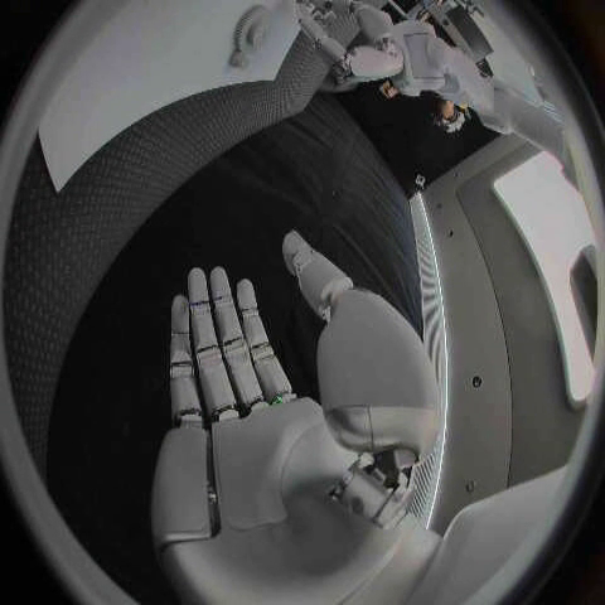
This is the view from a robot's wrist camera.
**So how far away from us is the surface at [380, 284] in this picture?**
1.166 metres

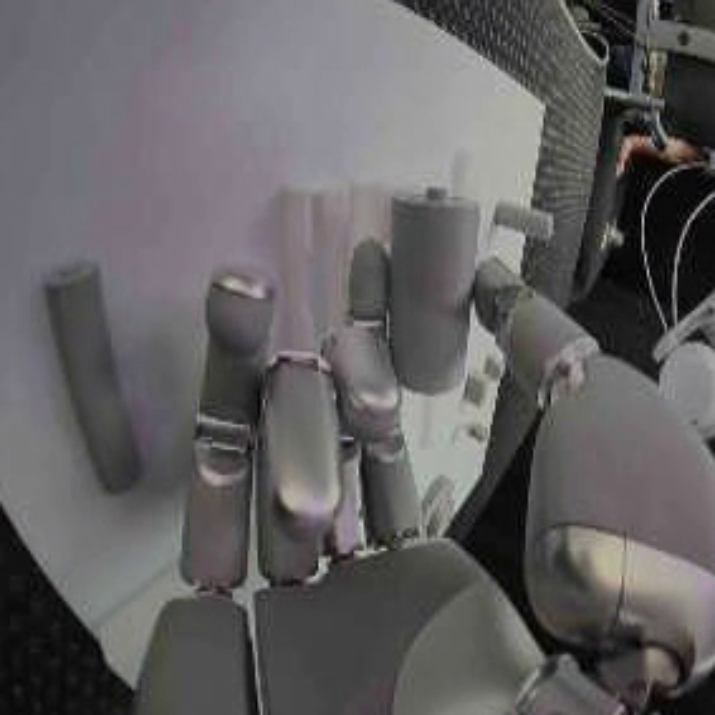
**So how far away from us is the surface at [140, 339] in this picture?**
0.094 metres

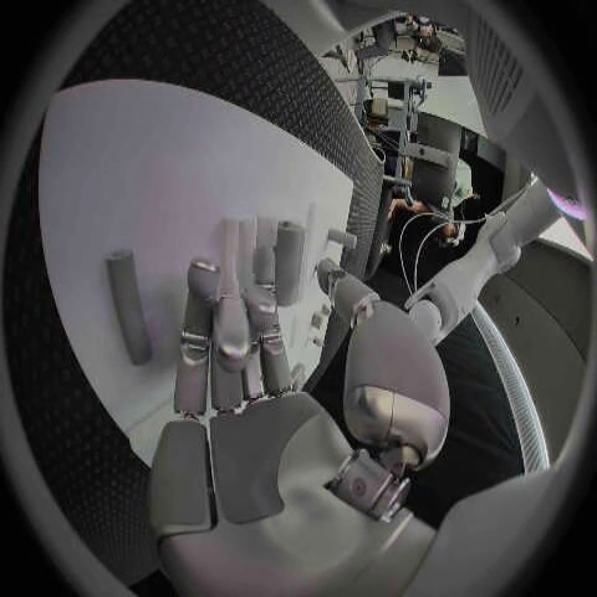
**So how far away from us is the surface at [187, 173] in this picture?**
0.075 metres

